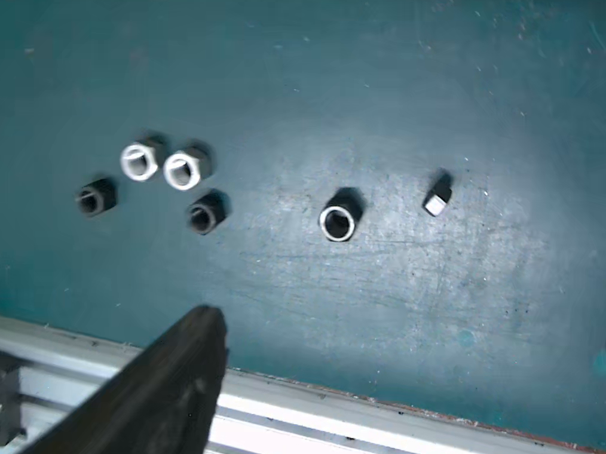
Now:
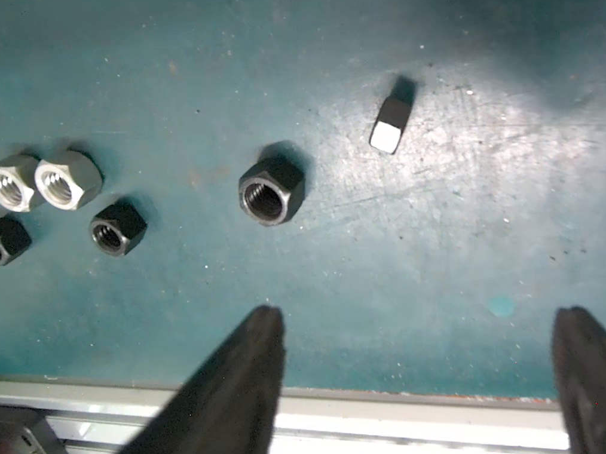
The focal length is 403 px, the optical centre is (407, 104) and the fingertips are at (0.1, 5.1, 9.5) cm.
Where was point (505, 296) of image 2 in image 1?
[469, 332]
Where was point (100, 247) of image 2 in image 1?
[188, 224]
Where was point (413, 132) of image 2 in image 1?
[445, 206]
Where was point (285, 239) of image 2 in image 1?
[332, 255]
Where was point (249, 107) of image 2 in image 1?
[344, 160]
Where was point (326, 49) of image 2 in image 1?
[409, 141]
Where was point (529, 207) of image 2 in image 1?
[501, 274]
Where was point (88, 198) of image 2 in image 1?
[197, 185]
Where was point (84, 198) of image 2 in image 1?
[196, 185]
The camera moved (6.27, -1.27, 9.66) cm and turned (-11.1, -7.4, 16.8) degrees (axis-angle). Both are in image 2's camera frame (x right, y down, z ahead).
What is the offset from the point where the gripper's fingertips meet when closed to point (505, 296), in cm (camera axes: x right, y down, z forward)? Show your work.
Match in image 1: (469, 332)
Lens distortion: small, but non-square pixels can throw off triangulation
Estimated depth ≈ 17.1 cm
Right of the camera ≈ 4.2 cm
Down from the camera ≈ 7.6 cm
Offset = (right, down, depth) - fingertips = (4.2, 7.6, 17.1) - (0.1, 5.1, 9.5) = (4.1, 2.5, 7.6) cm
Between the fingers? no
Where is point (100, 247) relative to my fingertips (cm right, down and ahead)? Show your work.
Match in image 1: (188, 224)
Lens distortion: small
Corrected for the turn = (188, 224) rotated by (11.1, 7.4, -16.8) degrees = (287, 184)
Disparity in x = 287 - 100 = 187 px
Pixels from centre = 287 - 407 = -120 px
Depth = (focal length × move right - pixels from centre × move ahead) / disparity = (403 × 6.27 - (-120) × 9.66) / 187 = (2526.81 - (-1159.2)) / 187 = 3686.01 / 187 = 19.7 cm
Right of the camera ≈ -15.1 cm
Down from the camera ≈ 6.5 cm
Offset = (right, down, depth) - fingertips = (-15.1, 6.5, 19.7) - (0.1, 5.1, 9.5) = (-15.2, 1.4, 10.2) cm
Between the fingers? no
